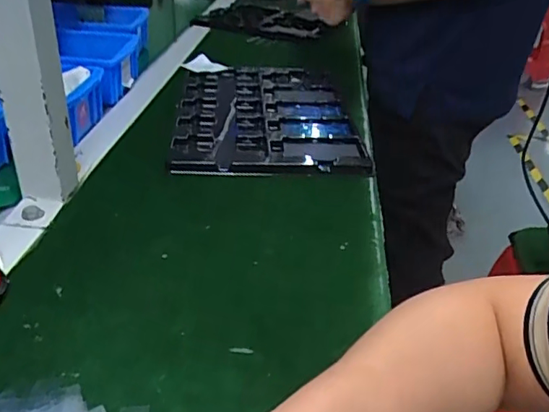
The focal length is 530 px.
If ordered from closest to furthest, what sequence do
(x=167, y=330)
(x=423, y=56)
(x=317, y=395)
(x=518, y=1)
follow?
(x=317, y=395) → (x=167, y=330) → (x=518, y=1) → (x=423, y=56)

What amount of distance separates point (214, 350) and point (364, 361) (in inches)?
4.96

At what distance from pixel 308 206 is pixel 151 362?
23.3cm

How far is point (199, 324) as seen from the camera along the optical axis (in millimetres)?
382

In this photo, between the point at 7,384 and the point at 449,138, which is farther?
the point at 449,138

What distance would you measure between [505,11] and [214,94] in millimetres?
378

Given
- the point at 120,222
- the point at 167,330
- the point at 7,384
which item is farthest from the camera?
the point at 120,222

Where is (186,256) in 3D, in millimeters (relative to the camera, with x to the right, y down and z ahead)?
(-75, 43, 447)

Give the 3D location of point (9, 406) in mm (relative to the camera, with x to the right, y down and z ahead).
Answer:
(-159, 120, 317)

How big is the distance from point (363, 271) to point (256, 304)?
100 mm

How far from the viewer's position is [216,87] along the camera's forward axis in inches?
29.75

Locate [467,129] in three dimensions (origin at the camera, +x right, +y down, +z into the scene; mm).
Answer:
(288, -114, 796)

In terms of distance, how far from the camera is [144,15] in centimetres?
87.6

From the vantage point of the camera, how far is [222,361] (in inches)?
14.05

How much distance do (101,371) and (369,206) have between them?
29.8 centimetres

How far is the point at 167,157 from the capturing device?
0.57 m

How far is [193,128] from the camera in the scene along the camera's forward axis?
640 mm

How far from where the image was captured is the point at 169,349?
363mm

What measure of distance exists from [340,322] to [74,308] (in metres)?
0.20

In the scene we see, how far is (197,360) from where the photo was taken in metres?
0.36

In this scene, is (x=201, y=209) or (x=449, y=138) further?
(x=449, y=138)

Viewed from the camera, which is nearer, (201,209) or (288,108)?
(201,209)

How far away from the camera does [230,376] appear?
0.35m
